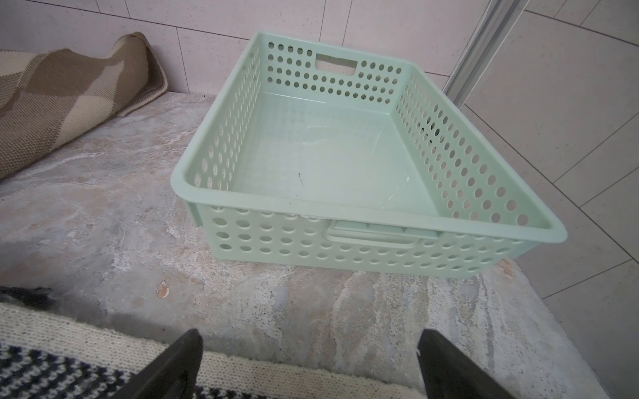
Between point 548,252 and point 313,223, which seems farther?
point 548,252

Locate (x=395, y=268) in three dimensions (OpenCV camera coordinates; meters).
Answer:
(0.069, 0.048, 0.185)

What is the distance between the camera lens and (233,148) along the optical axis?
0.22 m

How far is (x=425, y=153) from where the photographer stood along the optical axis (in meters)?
0.29

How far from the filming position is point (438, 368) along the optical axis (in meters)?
0.08

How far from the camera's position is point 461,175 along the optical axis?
0.23 metres

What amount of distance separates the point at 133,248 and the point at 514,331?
1.074 ft

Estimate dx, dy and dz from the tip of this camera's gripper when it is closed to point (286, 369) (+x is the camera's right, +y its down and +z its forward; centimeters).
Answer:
(-1.8, 4.9, 5.2)

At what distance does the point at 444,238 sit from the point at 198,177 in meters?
0.17

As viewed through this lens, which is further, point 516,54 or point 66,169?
point 516,54

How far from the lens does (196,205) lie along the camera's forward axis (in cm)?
12.8

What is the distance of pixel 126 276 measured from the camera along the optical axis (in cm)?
16.9

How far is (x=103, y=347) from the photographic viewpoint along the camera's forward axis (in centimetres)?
13.9

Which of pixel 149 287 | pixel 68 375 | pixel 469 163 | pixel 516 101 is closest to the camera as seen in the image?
pixel 68 375

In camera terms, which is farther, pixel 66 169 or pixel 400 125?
pixel 400 125

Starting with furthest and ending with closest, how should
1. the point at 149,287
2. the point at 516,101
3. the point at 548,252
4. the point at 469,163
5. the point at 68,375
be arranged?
the point at 516,101, the point at 548,252, the point at 469,163, the point at 149,287, the point at 68,375

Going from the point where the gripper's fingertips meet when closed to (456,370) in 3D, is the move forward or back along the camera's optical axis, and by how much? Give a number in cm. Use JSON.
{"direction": "back", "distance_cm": 2.5}

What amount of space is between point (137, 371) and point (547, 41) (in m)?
0.52

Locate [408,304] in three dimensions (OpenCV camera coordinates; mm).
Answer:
(82, 78, 190)

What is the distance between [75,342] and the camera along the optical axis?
0.451ft

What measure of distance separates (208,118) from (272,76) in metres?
0.24

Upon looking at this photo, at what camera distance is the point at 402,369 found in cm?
15.8

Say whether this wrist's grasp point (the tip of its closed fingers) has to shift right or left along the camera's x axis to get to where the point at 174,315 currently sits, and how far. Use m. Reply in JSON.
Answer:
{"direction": "left", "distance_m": 0.097}

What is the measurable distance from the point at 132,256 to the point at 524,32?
525 mm

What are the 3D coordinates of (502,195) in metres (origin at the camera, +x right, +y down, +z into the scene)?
(0.159, -0.009, 0.186)

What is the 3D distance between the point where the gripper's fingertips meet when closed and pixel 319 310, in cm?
8.4

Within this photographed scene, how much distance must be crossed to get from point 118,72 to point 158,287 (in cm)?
30.1
